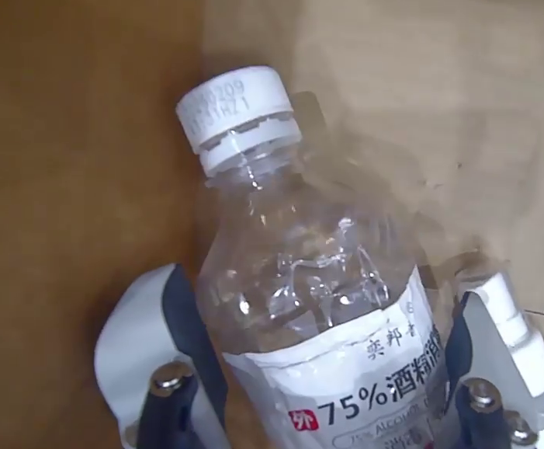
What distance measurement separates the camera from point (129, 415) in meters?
0.090

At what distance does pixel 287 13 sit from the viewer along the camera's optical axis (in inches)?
5.30

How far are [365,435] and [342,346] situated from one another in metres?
0.027

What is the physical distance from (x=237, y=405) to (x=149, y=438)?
0.111 m

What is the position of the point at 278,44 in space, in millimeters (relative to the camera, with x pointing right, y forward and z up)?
(3, 138, 60)

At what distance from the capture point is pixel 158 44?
127 mm

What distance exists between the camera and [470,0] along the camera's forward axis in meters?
0.118

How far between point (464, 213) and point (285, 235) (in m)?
0.073

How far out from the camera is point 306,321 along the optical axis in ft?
0.306

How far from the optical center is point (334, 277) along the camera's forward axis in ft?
0.310

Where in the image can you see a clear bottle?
[306,256]

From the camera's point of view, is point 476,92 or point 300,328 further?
point 476,92

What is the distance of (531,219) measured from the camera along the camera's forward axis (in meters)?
0.122

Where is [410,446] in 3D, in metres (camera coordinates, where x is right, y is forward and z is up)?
(0.038, 0.091, -0.062)

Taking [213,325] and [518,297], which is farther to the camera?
[518,297]

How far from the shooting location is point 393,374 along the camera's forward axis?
9.2 cm

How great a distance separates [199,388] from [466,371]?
71mm

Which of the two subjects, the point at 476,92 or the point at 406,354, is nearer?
the point at 406,354
